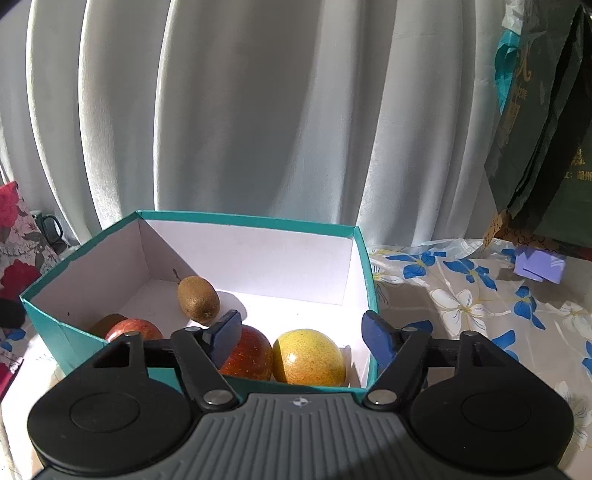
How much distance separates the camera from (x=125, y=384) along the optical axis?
0.173 ft

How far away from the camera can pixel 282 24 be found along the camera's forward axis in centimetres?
31.8

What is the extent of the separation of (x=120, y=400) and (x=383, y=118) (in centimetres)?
45.0

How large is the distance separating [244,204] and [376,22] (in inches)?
14.66

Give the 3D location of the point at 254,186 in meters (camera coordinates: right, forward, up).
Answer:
(-0.066, 0.439, 0.086)

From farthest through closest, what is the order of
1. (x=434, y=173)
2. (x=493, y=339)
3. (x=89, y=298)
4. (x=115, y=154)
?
(x=434, y=173) → (x=115, y=154) → (x=493, y=339) → (x=89, y=298)

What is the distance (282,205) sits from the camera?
0.46 metres

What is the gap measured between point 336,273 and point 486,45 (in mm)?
465

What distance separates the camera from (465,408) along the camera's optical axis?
0.145 ft

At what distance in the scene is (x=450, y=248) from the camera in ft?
1.58

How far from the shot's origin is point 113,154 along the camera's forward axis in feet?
1.18

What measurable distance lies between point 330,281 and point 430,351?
246 mm

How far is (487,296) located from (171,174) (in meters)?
0.53

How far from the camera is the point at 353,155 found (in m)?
0.42

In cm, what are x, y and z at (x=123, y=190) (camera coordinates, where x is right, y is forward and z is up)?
(-28.5, 39.2, 8.3)

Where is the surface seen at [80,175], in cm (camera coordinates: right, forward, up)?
(-40.5, 39.9, 12.6)

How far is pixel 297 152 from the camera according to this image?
0.42 m

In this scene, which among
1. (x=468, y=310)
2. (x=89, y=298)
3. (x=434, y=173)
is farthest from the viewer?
(x=434, y=173)

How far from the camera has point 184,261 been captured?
34.9 centimetres

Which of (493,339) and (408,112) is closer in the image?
(493,339)

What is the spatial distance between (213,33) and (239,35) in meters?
0.04

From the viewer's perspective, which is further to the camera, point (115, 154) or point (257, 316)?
point (115, 154)

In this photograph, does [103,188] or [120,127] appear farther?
[103,188]
